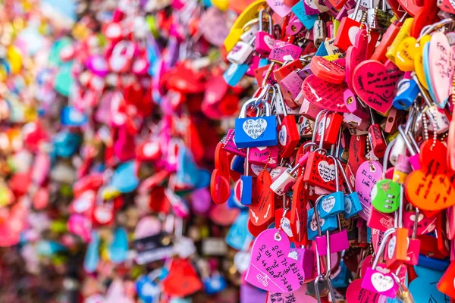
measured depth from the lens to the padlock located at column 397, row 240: 760 mm.
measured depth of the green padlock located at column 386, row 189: 782 mm.
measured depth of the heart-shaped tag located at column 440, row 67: 767 mm.
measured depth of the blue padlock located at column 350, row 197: 863 mm.
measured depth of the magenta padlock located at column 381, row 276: 773 mm.
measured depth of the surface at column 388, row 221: 796 mm.
